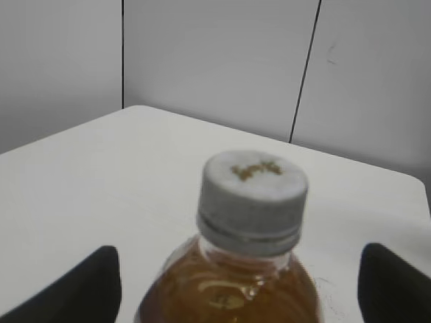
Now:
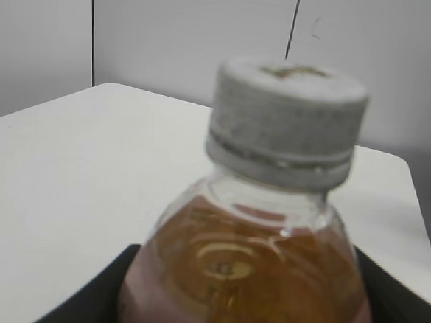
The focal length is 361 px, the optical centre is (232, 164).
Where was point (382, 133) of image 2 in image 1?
[397, 153]
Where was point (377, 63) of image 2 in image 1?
[390, 86]
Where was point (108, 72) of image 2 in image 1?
[136, 95]
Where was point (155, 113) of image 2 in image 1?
[178, 134]
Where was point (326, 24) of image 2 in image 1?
[340, 50]
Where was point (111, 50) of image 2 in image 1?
[139, 75]
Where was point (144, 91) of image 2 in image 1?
[168, 112]
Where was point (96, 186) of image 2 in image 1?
[126, 206]
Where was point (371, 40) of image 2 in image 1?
[384, 65]
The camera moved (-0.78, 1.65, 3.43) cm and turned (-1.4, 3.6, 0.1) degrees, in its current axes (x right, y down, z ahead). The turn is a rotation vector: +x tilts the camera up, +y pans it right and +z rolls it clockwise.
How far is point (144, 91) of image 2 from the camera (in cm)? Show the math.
In image 1: (168, 112)
Lens distortion: small
Without the rotation = (168, 112) rotated by (1.4, -3.6, -0.1) degrees = (144, 102)
Disparity in y = 102 - 91 = 11 px
Pixels from centre = 102 - 164 = -62 px
Depth = (focal length × move down - pixels from centre × move ahead) / disparity = (361 × 1.65 - (-62) × 3.43) / 11 = (595.65 - (-212.66)) / 11 = 808.31 / 11 = 73.5 cm
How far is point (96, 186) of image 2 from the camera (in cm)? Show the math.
In image 1: (126, 206)
Lens distortion: small
Without the rotation = (126, 206) rotated by (1.4, -3.6, -0.1) degrees = (101, 198)
Disparity in y = 198 - 186 = 12 px
Pixels from centre = 198 - 164 = 34 px
Depth = (focal length × move down - pixels from centre × move ahead) / disparity = (361 × 1.65 - 34 × 3.43) / 12 = (595.65 - 116.62) / 12 = 479.03 / 12 = 39.9 cm
